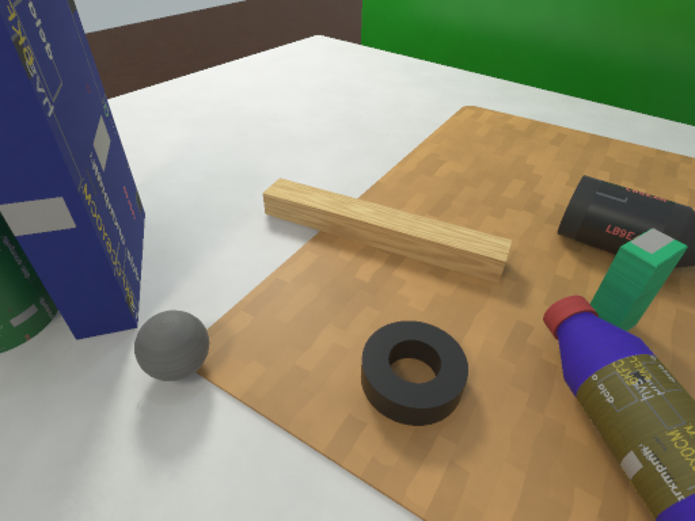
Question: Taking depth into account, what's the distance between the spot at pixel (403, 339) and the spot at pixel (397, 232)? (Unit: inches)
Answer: 4.3 inches

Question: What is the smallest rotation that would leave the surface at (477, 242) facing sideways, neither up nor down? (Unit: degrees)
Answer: 90°

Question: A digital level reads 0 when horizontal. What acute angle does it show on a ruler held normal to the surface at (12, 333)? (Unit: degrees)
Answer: 5°

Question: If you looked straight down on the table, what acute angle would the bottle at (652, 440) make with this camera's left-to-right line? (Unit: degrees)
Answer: 79°

